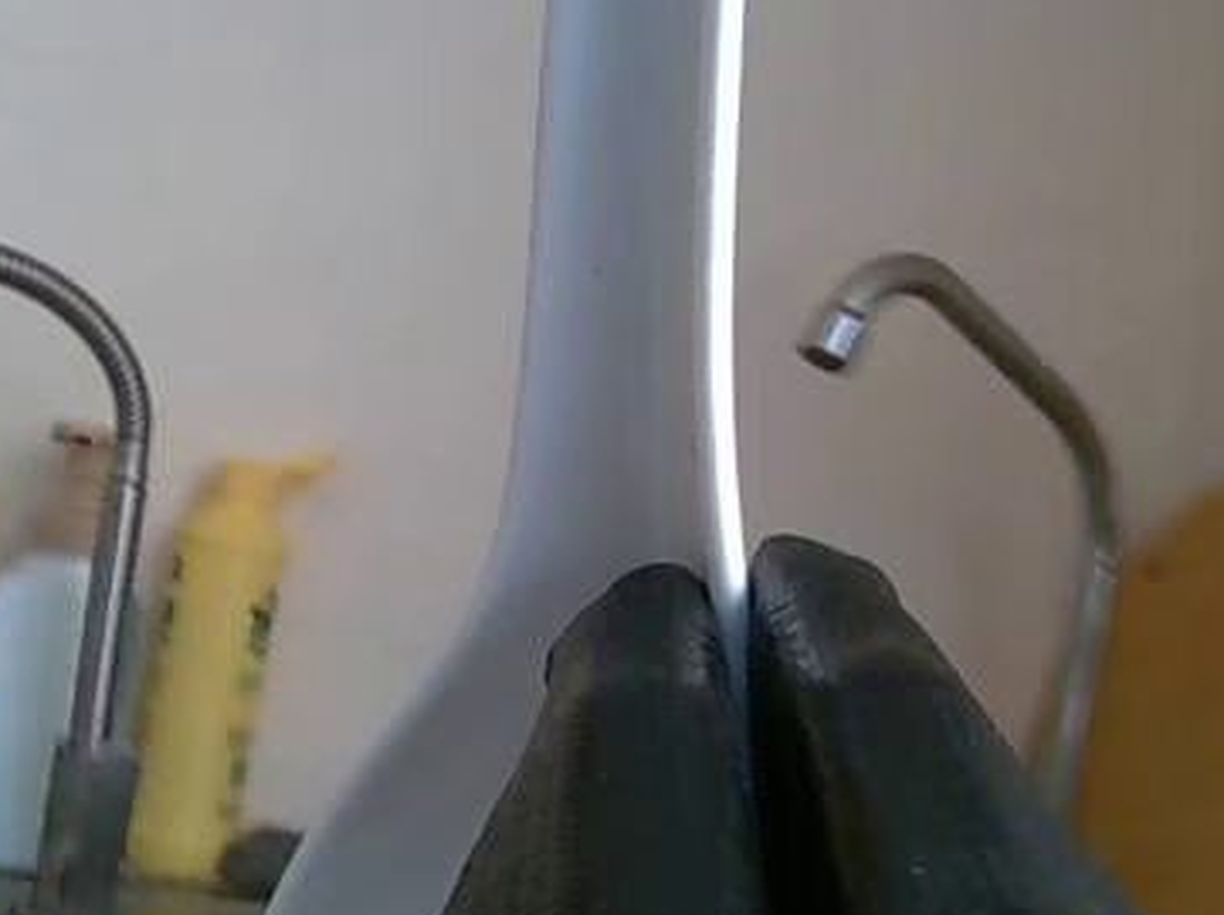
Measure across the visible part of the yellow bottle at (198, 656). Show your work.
Real size ~ 4.7 cm
Opposite edges: (158, 646), (263, 673)
Apparent size = sqrt((263 - 158)**2 + (673 - 646)**2) = 108 px
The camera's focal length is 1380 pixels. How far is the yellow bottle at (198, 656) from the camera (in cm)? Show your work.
Depth = focal length * real size / apparent size = 1380 * 4.7 / 108 = 60.1 cm
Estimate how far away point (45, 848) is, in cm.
52.2
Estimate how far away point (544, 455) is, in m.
0.109
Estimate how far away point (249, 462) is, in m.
0.633
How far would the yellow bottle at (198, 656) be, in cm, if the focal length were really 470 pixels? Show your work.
Depth = focal length * real size / apparent size = 470 * 4.7 / 108 = 20.5 cm
